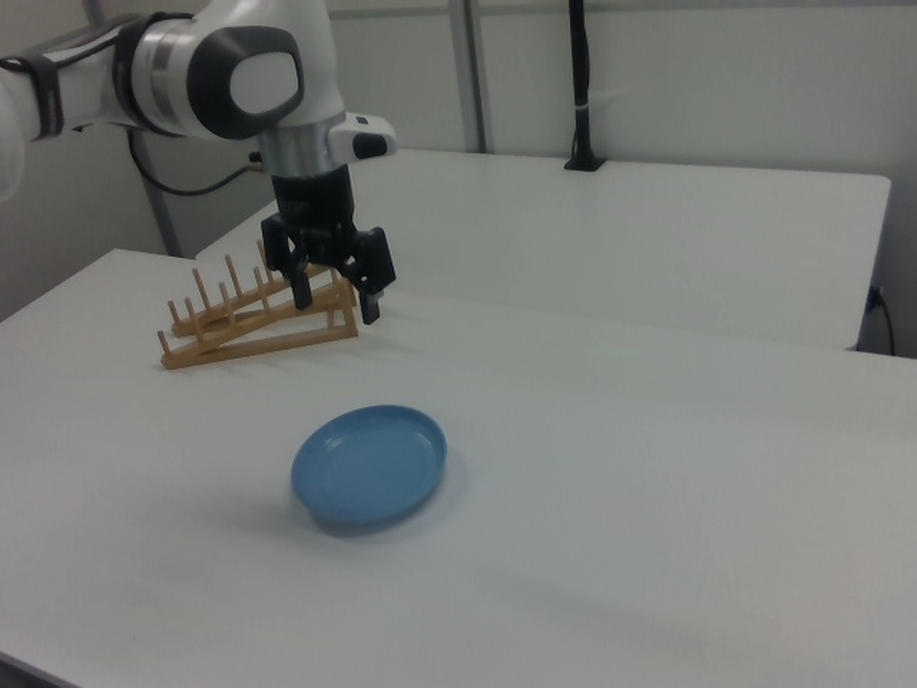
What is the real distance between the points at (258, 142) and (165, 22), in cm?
13.0
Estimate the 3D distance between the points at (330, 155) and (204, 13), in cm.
16.2
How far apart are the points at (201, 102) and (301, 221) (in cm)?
17.4
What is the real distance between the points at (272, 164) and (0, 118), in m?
0.283
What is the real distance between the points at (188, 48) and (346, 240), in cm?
23.9
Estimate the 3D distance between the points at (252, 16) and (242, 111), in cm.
8.1
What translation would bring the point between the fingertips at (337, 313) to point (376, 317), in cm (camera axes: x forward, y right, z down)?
-3.5, 4.5, 0.6
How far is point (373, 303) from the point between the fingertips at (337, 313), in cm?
6.2
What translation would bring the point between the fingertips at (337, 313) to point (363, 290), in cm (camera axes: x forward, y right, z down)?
-5.6, 3.4, -2.1
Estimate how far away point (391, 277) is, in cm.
87.6
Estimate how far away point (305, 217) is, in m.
0.836
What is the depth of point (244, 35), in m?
0.703
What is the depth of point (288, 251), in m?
0.936
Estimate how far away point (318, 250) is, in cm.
87.0
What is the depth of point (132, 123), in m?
0.765
